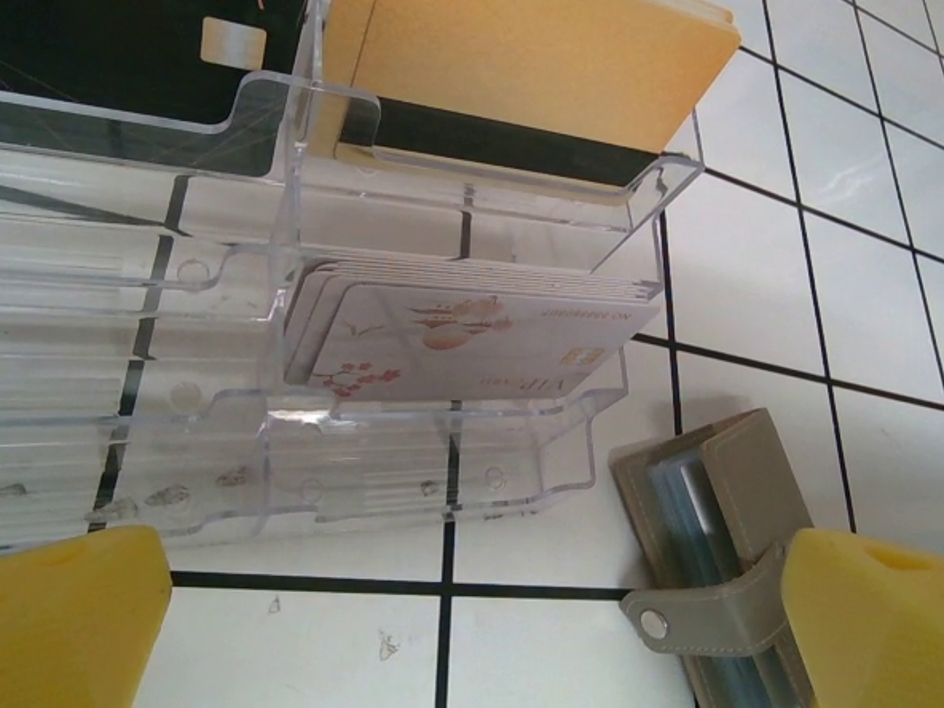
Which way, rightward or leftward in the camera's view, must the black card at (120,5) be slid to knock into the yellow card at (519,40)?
rightward
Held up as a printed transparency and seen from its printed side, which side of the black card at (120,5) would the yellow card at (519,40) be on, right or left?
right
